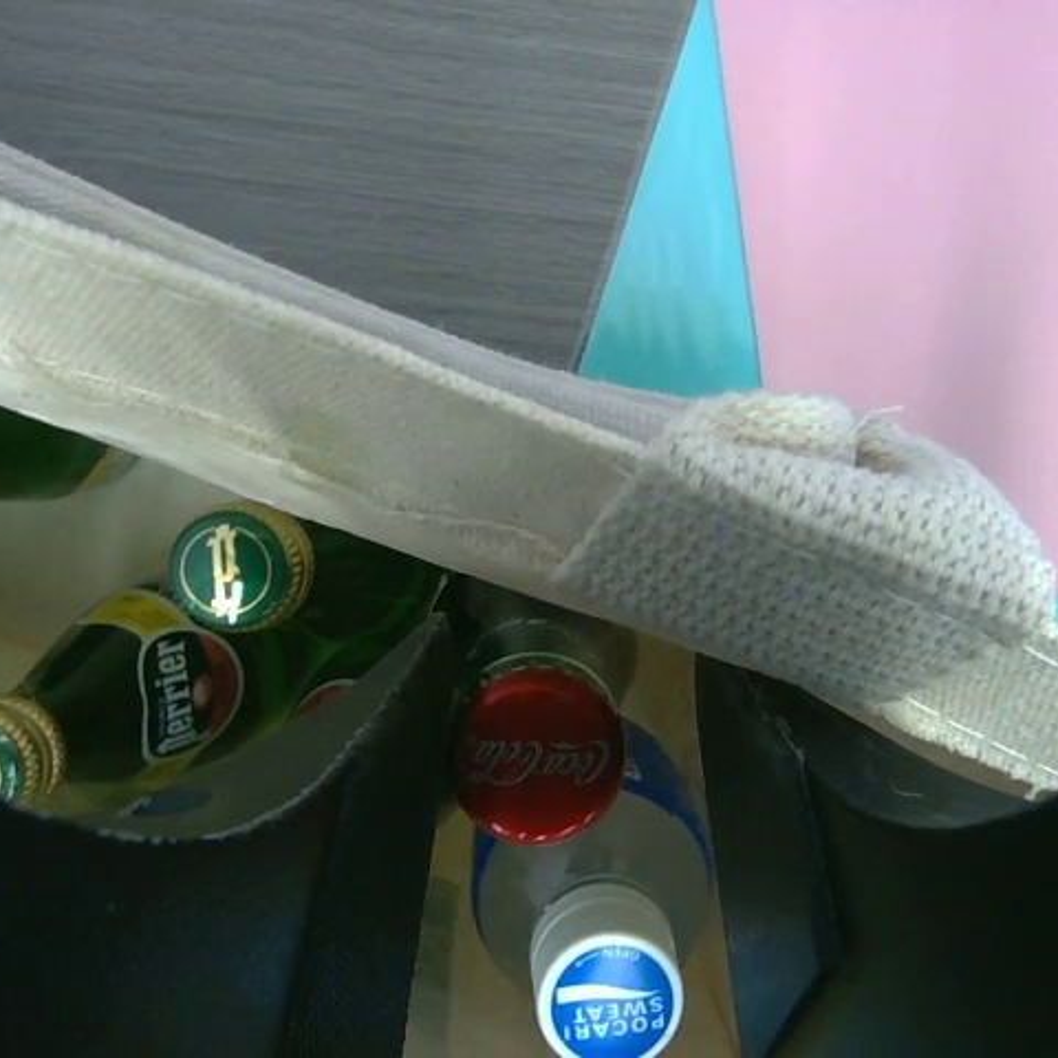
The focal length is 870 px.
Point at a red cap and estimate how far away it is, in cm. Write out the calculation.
Position in the image: (538, 761)
Edges: (538, 671), (538, 843)
Span in pixels = 843 - 671 = 172 px
Real span ≈ 2.6 cm
Distance from the camera = focal length * real span / span in pixels = 870 * 2.6 / 172 = 13.2 cm
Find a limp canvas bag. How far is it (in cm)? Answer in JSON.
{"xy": [792, 538], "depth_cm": 7.7}
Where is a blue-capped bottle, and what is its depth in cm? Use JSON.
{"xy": [591, 915], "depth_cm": 17.5}
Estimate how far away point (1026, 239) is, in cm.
37.5
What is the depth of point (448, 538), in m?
0.094
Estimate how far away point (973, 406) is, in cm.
37.8
